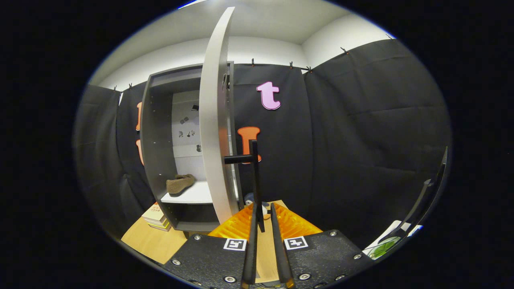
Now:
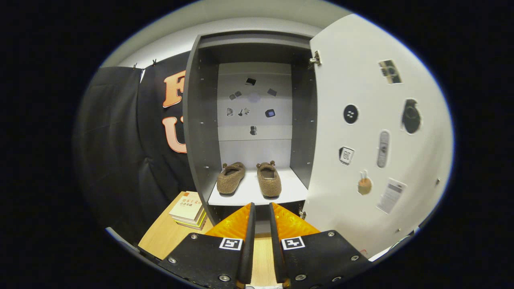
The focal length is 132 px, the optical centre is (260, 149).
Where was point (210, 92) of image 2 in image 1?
[164, 119]
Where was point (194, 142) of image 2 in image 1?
[149, 159]
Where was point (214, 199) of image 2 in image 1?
[165, 198]
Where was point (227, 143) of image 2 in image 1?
[180, 159]
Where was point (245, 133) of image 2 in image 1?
[193, 150]
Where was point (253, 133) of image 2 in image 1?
[199, 150]
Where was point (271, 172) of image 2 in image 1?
hidden
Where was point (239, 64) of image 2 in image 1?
[187, 93]
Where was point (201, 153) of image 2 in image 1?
[156, 167]
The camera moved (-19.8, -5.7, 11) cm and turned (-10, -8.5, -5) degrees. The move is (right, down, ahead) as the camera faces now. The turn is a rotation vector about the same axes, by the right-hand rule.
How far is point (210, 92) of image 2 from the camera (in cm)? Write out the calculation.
Same point in image 1: (164, 119)
Lens distortion: too large to triangulate
Depth by eye ~ 42.4 cm
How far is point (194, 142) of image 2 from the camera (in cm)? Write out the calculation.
Same point in image 1: (149, 159)
Lens distortion: too large to triangulate
Depth by eye ~ 32.5 cm
